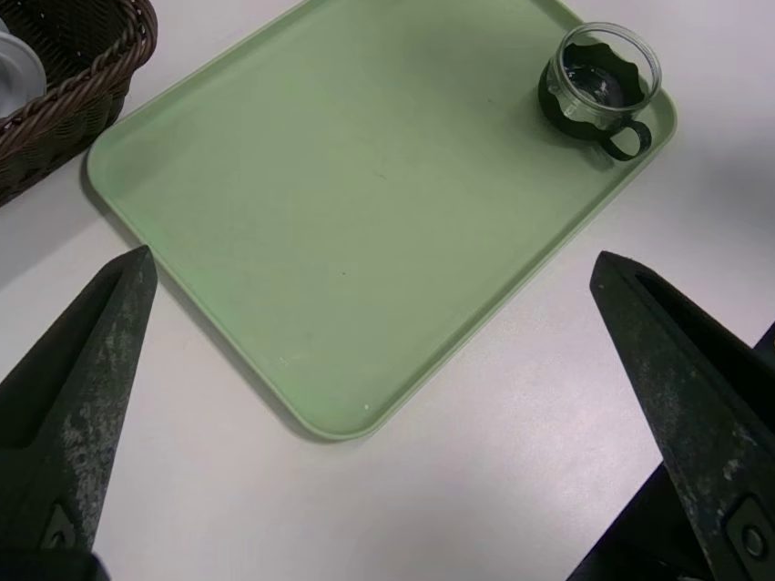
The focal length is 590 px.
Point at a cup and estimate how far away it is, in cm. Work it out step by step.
Position in the image: (602, 73)
Edge pixels: (581, 139), (634, 34)
Apparent size = √((634 - 581)² + (139 - 34)²) = 118 px
True size ≈ 8.5 cm
Depth = focal length × true size / apparent size = 590 × 8.5 / 118 = 42.5 cm
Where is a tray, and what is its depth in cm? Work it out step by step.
Position in the image: (351, 189)
Edge pixels: (259, 32), (513, 290)
Apparent size = √((513 - 259)² + (290 - 32)²) = 362 px
True size ≈ 27.0 cm
Depth = focal length × true size / apparent size = 590 × 27.0 / 362 = 44.0 cm
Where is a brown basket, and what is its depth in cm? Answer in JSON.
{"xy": [71, 5], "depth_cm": 37.8}
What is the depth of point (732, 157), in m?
0.454
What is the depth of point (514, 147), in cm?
43.8
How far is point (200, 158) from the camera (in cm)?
41.3
